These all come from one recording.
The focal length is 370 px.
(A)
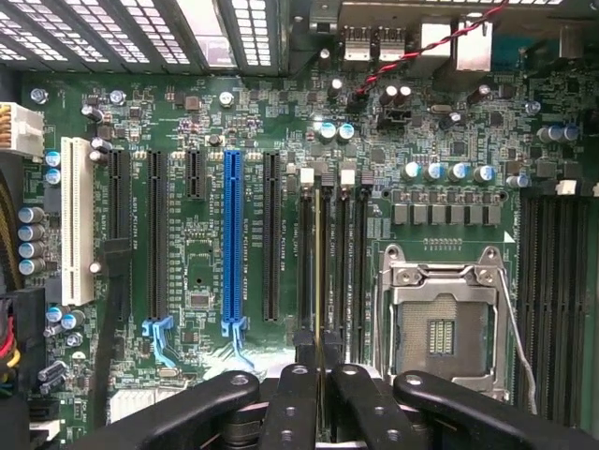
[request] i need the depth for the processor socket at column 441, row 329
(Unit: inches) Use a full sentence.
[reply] The depth of the processor socket at column 441, row 329 is 8.2in.
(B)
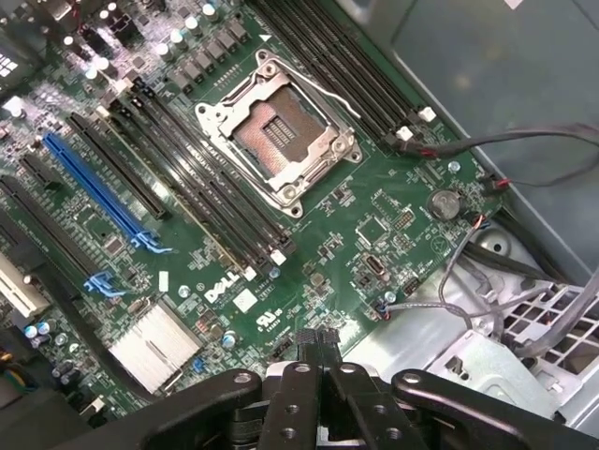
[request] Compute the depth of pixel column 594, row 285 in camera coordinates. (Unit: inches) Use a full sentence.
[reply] Pixel column 594, row 285 has a depth from the camera of 6.9in.
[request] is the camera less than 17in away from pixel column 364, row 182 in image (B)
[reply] yes
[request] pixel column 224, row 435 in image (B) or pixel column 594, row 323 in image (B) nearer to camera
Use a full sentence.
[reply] In the depth comparison of pixel column 224, row 435 in image (B) and pixel column 594, row 323 in image (B), the closer one is pixel column 224, row 435 in image (B).
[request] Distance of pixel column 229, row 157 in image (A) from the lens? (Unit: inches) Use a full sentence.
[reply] The photo places pixel column 229, row 157 in image (A) at a depth of 7.6in.
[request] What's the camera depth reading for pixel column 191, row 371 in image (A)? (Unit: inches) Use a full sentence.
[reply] Looking through the camera, pixel column 191, row 371 in image (A) is about 8.1in away.
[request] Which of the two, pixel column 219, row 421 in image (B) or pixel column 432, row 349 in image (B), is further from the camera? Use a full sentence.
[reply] Between pixel column 219, row 421 in image (B) and pixel column 432, row 349 in image (B), the greater distance from the camera belongs to pixel column 432, row 349 in image (B).
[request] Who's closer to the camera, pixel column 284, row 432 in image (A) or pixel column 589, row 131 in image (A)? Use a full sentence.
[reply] Comparing how far pixel column 284, row 432 in image (A) and pixel column 589, row 131 in image (A) are from the camera, the nearer is pixel column 284, row 432 in image (A).
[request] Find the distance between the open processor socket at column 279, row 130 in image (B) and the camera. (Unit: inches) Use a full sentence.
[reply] In camera coordinates, the open processor socket at column 279, row 130 in image (B) has a depth of 10.0in.
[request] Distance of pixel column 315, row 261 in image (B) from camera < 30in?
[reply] yes
